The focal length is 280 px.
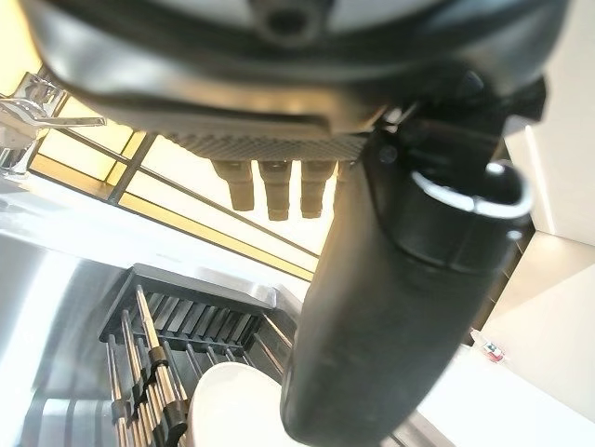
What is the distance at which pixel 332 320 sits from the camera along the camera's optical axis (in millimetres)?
65

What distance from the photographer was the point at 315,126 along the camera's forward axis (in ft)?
0.189

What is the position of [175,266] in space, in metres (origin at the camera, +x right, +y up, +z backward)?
(-0.188, -0.042, -0.392)

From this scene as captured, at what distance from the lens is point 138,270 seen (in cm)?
34.1

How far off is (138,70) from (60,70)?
0.044ft

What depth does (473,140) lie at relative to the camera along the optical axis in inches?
2.03

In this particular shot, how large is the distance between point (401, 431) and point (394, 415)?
31.1 cm

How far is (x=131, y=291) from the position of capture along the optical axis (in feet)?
1.115

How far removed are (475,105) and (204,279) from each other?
0.423 metres

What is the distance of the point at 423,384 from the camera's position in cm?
6.6

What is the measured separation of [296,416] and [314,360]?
0.97 inches

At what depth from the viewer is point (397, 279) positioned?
0.181ft

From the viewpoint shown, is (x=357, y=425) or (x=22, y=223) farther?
(x=22, y=223)

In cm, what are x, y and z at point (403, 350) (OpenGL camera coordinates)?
(2.0, -2.5, -6.1)

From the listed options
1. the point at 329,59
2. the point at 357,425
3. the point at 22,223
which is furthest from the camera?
the point at 22,223

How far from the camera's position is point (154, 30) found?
0.130ft

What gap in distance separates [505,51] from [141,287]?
1.294ft

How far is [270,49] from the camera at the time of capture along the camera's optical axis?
0.043 m

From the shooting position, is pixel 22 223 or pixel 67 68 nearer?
pixel 67 68

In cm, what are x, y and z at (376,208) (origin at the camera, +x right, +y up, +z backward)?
(1.2, 0.5, -5.4)

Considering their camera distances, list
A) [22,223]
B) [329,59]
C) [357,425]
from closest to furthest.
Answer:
[329,59], [357,425], [22,223]

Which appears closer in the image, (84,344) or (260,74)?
(260,74)

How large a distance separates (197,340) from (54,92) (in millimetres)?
337
